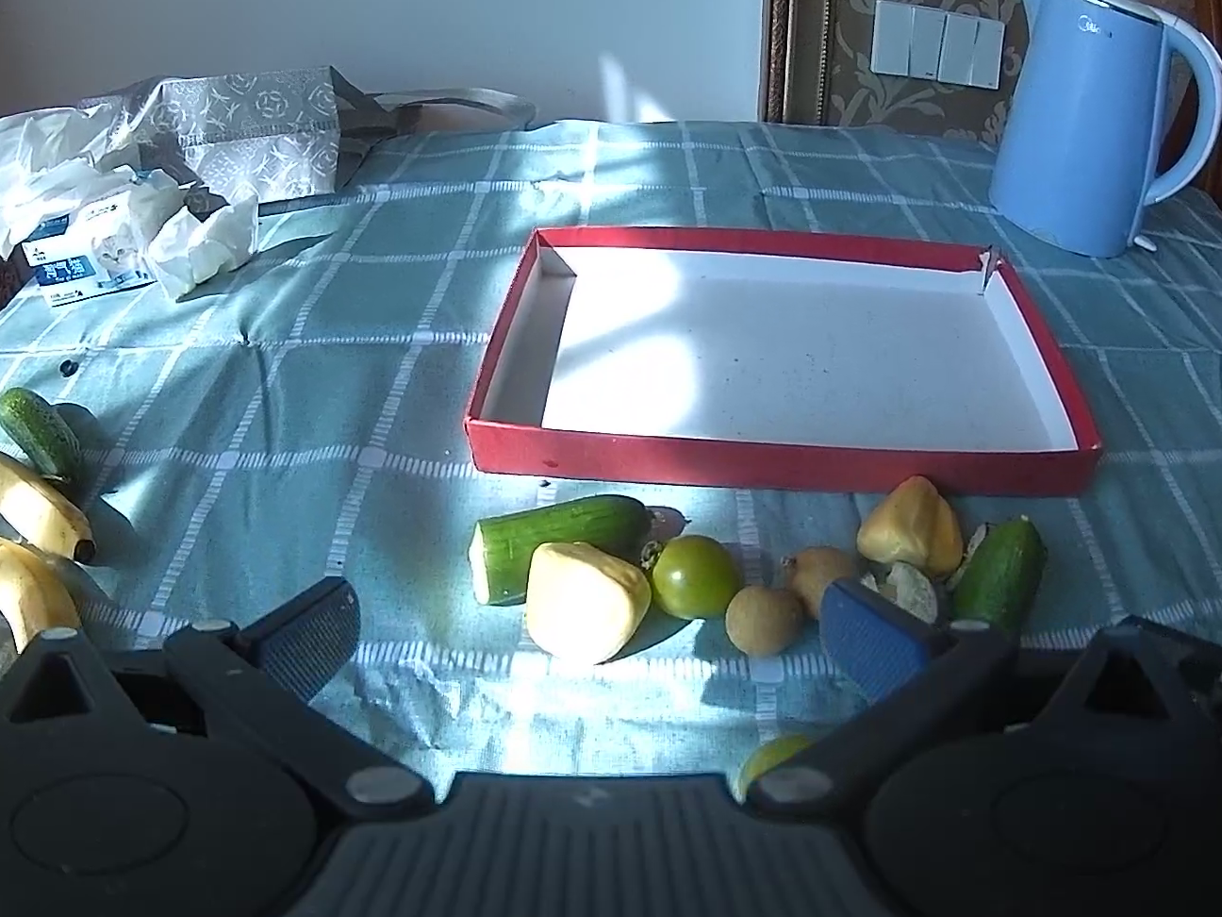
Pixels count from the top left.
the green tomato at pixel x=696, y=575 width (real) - 3 cm
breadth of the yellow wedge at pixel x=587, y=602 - 4 cm
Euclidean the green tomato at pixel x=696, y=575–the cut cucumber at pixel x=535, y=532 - 6 cm
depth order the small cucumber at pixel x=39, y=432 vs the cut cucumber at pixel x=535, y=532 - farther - the small cucumber
